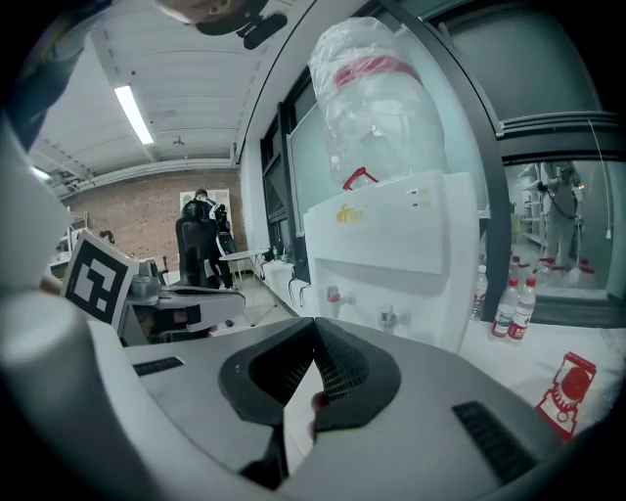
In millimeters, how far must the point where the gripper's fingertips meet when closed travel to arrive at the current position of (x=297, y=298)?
1146

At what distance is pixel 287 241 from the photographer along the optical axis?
2.22 m

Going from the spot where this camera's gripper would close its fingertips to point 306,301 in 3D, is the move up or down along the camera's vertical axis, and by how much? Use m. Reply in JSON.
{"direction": "down", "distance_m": 0.359}

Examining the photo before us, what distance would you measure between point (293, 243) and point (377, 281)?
1547mm

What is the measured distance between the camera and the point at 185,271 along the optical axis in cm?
97.1

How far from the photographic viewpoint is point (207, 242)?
1187 mm

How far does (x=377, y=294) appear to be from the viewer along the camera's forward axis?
9.14 inches

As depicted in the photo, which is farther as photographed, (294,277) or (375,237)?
(294,277)

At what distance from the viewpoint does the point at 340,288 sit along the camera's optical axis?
1.016ft

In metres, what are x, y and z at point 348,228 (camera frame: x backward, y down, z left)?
(-0.217, -0.026, -0.052)

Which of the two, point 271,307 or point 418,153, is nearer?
point 418,153

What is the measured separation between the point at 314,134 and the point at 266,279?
1859mm

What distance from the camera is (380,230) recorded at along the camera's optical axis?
175 mm

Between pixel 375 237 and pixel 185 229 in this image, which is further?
pixel 185 229

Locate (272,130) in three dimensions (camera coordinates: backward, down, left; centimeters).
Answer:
(-208.4, -195.5, 70.9)

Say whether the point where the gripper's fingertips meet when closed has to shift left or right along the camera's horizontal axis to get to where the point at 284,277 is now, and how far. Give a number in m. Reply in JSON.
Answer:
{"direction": "left", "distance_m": 0.296}

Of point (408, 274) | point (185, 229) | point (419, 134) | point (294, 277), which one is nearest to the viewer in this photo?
point (408, 274)

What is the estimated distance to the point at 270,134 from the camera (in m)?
2.18

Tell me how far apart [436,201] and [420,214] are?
0.02m

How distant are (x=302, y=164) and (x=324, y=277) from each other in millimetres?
1491

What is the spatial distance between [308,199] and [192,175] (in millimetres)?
3068

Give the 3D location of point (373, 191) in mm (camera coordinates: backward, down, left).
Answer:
(-172, -69, -74)

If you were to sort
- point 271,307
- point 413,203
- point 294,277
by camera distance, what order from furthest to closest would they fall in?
1. point 271,307
2. point 294,277
3. point 413,203

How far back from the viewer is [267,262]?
227.3 centimetres

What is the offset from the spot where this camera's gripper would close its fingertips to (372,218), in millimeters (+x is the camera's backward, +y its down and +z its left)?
(-75, -88, -82)

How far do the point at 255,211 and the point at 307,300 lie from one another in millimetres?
1906

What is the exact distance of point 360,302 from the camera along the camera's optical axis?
26.8 centimetres
